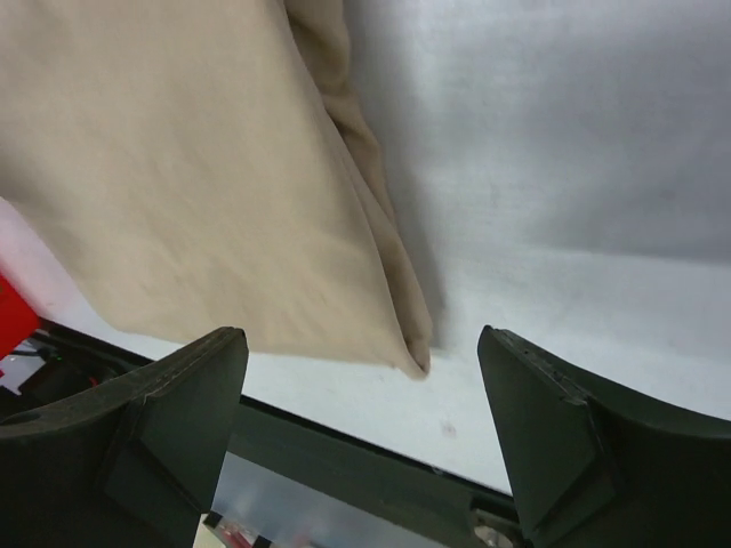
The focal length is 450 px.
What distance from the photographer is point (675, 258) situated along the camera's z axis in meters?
0.145

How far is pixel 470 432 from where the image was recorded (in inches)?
10.59

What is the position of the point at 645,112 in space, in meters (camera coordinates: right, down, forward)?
(0.078, -0.044, 0.122)

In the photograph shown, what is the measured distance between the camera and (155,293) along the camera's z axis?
0.274m

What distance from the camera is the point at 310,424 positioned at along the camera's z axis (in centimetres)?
37.9

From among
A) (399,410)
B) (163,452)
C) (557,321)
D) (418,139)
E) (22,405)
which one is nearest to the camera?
(163,452)

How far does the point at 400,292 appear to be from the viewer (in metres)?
0.196

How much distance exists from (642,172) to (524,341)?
0.064 metres

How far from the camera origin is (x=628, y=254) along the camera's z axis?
0.151m

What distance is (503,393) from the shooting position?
0.126 m

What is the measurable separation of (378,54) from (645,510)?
139mm

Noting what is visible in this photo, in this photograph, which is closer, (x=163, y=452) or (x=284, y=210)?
(x=163, y=452)

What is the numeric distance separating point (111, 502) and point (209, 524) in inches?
38.93

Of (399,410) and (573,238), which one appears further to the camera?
(399,410)

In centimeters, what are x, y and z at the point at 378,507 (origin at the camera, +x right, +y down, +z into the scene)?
(1.5, 22.6, 42.9)

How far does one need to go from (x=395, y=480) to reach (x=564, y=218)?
0.288 m

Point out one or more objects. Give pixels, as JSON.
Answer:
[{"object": "tan t-shirt", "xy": [194, 171]}]

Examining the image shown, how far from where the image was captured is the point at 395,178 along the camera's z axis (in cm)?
17.5
